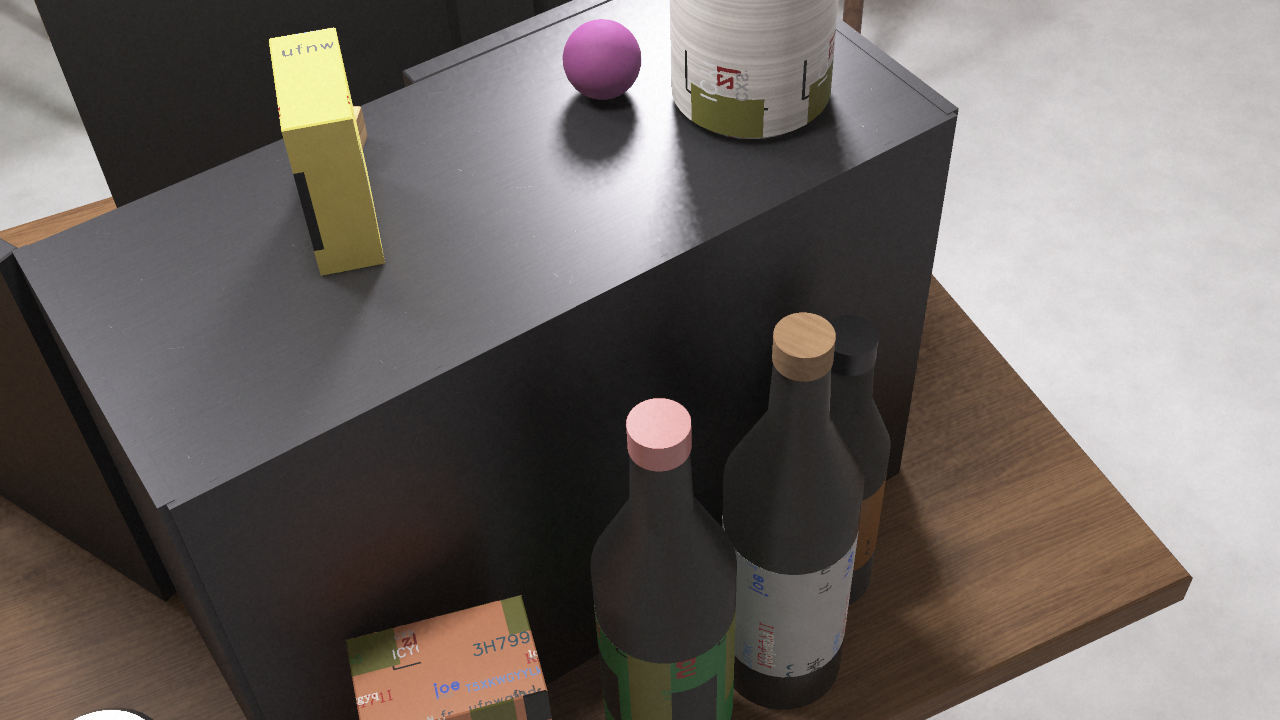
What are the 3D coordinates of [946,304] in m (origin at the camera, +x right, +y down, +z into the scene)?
(0.235, -0.043, 1.141)

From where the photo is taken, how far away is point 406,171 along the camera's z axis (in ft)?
2.568

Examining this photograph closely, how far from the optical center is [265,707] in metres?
0.774

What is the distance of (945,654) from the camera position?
3.084ft

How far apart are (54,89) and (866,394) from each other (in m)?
1.947

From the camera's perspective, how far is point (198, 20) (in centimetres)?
95.2

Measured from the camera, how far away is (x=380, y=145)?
2.616 ft

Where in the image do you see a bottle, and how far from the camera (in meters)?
[664, 584], 0.735 meters

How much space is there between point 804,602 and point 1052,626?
8.46 inches

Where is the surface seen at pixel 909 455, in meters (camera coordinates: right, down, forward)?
(0.190, 0.067, 1.046)

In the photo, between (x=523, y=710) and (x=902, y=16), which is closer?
(x=523, y=710)

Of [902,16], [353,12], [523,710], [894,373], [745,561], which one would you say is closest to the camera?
[523,710]

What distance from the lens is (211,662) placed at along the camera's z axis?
0.953 meters

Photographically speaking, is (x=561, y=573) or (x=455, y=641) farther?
(x=561, y=573)

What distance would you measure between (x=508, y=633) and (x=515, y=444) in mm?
102

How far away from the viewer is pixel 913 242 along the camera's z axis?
85.5 centimetres

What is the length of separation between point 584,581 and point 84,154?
168.6 cm

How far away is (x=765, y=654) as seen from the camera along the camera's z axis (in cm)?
87.3
